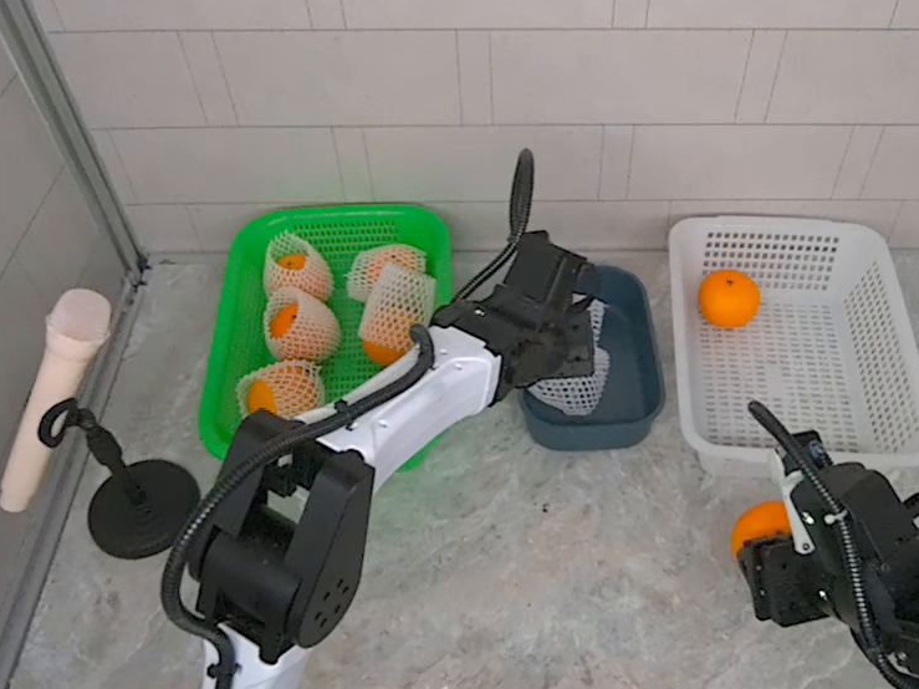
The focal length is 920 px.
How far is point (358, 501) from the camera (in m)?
0.55
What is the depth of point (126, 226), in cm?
120.4
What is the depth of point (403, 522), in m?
0.98
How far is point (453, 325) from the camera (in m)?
0.72
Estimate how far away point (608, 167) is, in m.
1.16
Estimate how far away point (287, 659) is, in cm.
57.1
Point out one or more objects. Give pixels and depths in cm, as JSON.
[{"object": "orange front right", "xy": [729, 299], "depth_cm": 112.2}, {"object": "beige microphone", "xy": [77, 320], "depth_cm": 76.3}]
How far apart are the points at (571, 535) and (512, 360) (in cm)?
31.8
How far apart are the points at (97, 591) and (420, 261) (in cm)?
50.5
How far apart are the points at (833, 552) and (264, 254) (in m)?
0.76
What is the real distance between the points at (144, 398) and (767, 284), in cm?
77.2
